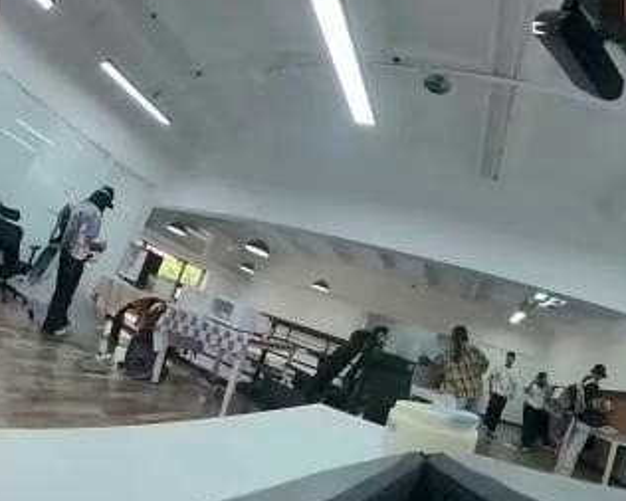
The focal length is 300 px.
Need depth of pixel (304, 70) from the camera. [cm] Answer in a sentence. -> The z-distance from the camera to pixel (304, 70) is 345.8 centimetres.
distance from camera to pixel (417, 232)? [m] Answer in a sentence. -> The estimated depth of pixel (417, 232) from the camera is 3.372 metres.
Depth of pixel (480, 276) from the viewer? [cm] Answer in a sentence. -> In camera coordinates, pixel (480, 276) has a depth of 295.9 centimetres.
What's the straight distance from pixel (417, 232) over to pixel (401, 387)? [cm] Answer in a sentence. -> The estimated distance from pixel (401, 387) to pixel (417, 232) is 177.8 centimetres.
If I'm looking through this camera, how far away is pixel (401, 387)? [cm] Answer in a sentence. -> From the viewpoint of this photo, pixel (401, 387) is 256.5 centimetres away.
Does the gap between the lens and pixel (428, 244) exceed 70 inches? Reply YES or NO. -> YES
